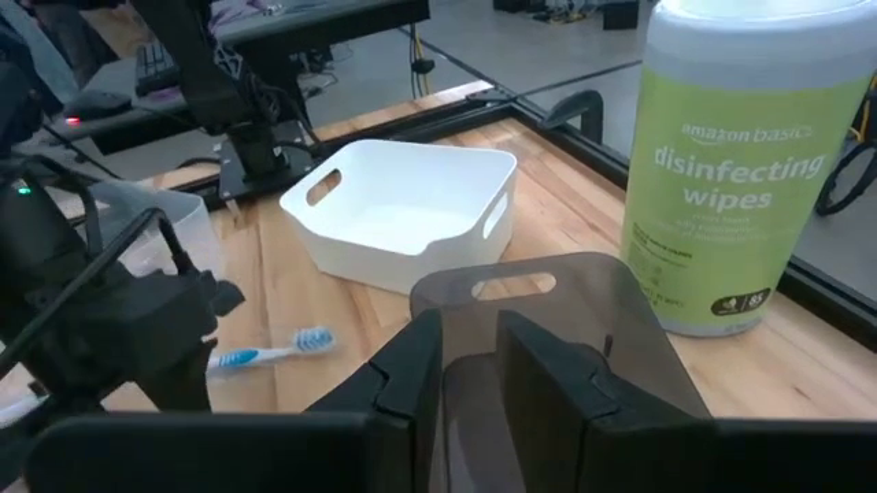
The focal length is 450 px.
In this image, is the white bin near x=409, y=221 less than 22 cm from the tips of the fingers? no
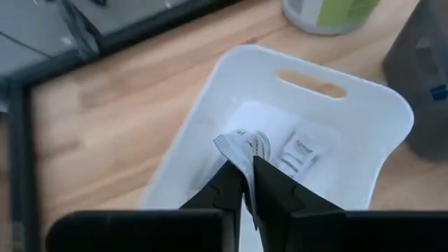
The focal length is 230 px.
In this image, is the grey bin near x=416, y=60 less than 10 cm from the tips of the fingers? no
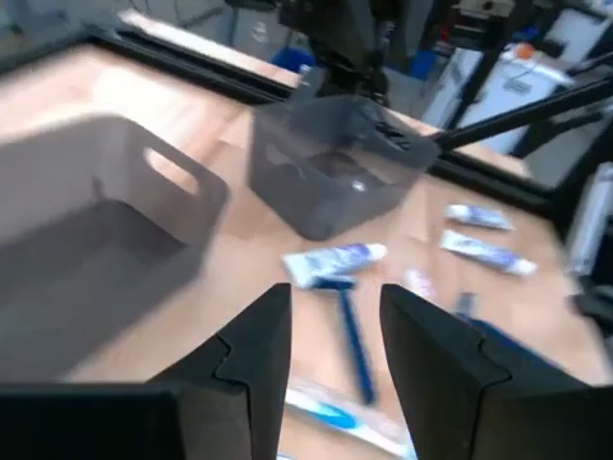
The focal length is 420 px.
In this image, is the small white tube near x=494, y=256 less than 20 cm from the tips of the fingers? no
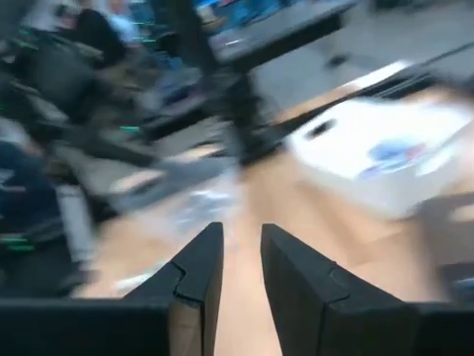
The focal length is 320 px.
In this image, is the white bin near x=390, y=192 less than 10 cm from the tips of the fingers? no
